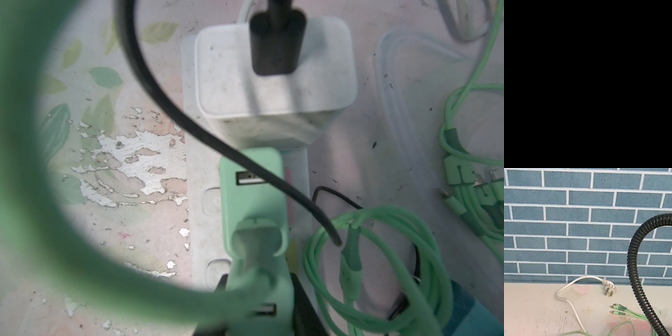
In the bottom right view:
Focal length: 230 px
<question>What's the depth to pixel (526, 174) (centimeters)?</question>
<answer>60.3</answer>
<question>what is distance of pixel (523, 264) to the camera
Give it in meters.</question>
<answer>0.715</answer>
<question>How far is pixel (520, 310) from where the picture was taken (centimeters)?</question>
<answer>58.3</answer>
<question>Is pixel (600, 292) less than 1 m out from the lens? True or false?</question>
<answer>True.</answer>
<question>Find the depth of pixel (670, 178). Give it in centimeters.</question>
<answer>62.2</answer>
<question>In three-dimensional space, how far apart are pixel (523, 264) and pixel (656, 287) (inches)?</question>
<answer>16.7</answer>
